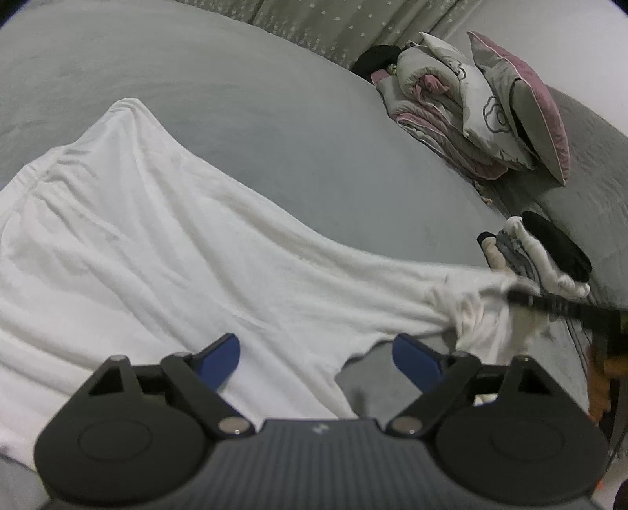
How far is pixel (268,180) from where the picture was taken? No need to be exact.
Close to 0.26m.

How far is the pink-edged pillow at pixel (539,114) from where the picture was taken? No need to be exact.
Close to 0.57m.

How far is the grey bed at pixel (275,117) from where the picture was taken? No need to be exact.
Close to 0.36m.

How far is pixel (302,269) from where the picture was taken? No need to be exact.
Close to 0.20m.

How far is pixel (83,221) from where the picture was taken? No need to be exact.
Close to 0.13m.

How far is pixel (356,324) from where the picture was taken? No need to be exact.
Close to 0.20m.

